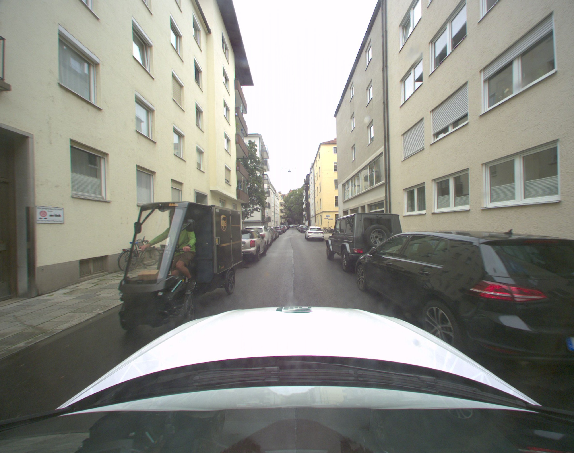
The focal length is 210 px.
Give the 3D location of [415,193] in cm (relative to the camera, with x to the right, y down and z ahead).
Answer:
(583, -147, 1004)

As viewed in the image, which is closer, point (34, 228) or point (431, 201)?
point (34, 228)

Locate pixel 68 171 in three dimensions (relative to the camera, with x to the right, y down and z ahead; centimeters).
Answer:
(-583, -138, 564)

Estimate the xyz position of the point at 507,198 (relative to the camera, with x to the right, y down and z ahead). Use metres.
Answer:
(5.91, -0.72, 5.86)

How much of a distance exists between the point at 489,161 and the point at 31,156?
11638 mm

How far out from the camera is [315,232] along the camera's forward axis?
71.8 feet

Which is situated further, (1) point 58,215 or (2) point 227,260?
(1) point 58,215

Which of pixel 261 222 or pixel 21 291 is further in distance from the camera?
pixel 261 222

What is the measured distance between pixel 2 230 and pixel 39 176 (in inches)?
54.7

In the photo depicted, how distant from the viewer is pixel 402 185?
1098 centimetres

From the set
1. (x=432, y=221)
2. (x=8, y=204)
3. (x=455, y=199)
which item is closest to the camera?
(x=8, y=204)

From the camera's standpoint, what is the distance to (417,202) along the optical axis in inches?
392

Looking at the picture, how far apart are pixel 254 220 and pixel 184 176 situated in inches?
1169

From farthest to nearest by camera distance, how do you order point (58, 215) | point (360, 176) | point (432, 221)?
1. point (360, 176)
2. point (432, 221)
3. point (58, 215)

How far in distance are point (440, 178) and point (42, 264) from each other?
12316mm

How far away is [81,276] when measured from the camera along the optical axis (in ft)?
19.6

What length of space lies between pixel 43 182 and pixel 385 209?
1381cm

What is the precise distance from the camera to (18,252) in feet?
15.9

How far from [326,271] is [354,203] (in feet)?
44.1

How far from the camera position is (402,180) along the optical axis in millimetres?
10998

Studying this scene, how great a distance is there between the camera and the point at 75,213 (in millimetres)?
5823

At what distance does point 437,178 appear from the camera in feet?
28.0

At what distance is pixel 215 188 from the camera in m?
15.7
